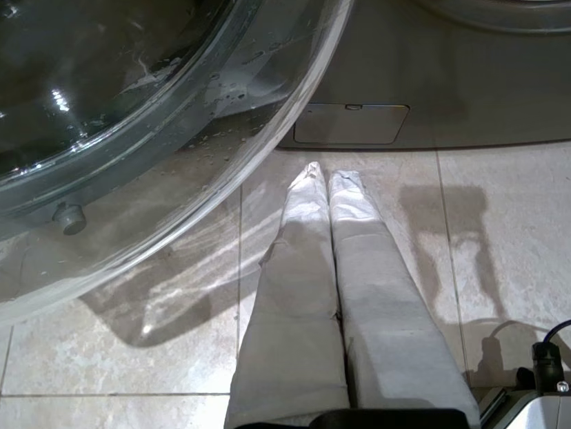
The camera is separated from pixel (469, 245) by 0.72 m.
Out of pixel (459, 27) and pixel (535, 318), the one further from the camera is pixel (535, 318).
Pixel (209, 312) sits 0.68 m from the camera.
Pixel (535, 318) lies at a distance from pixel (237, 212) of about 0.49 m.
The distance from the camera to pixel (237, 212) is 0.73 m.
The image puts pixel (472, 242) at a depth of 0.72 m.
Pixel (209, 312) and pixel (459, 27) are 0.50 m apart.
Pixel (138, 398) appears at a camera distance of 0.63 m.
